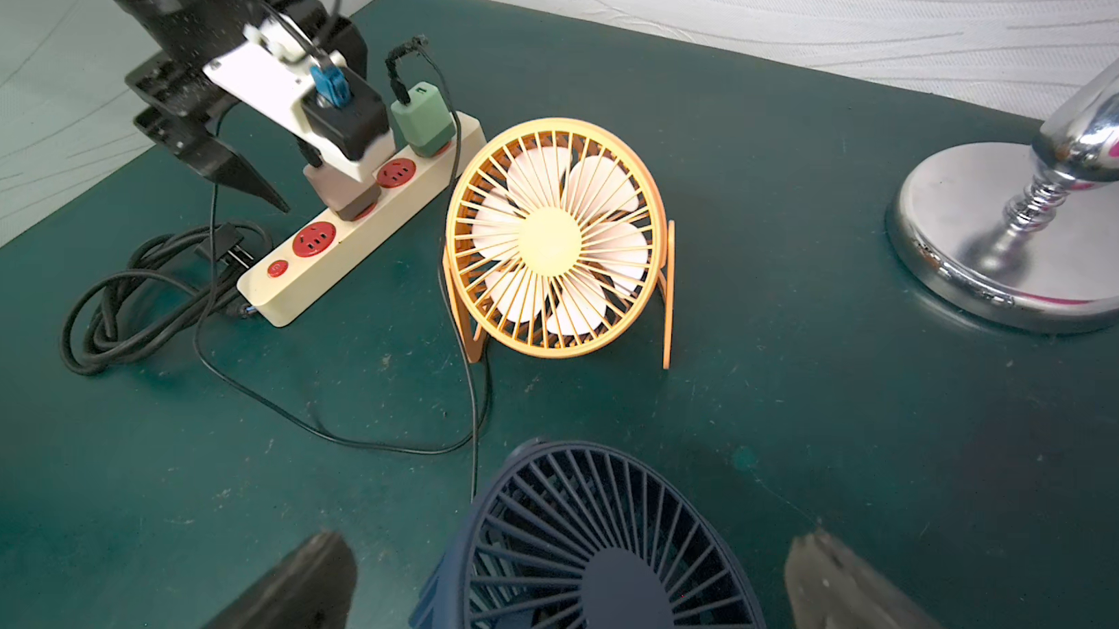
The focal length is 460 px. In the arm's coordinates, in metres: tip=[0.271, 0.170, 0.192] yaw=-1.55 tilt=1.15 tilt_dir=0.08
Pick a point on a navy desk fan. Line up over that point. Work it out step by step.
Navy desk fan: at (622, 595)
Spot straight below the gripper: (587, 617)
Gap right in the image ≈ 0.012 m
Gap up in the image ≈ 0.008 m
Image right, in the arm's axes = (cos(yaw), sin(yaw)) = (cos(-1.55), sin(-1.55)) = (0.021, -1.000)
Image up, in the arm's axes = (-sin(yaw), cos(yaw)) = (1.000, 0.021)
Move = gap right · image right + gap up · image up = 0.012 · (0.021, -1.000) + 0.008 · (1.000, 0.021) = (0.008, -0.012) m
Goal = tip + move = (0.271, 0.170) + (0.008, -0.012) = (0.279, 0.158) m
Length of the move = √(0.008² + (-0.012)²) = 0.014 m
Lined up already (within 0.02 m)? 0.014 < 0.02, so yes
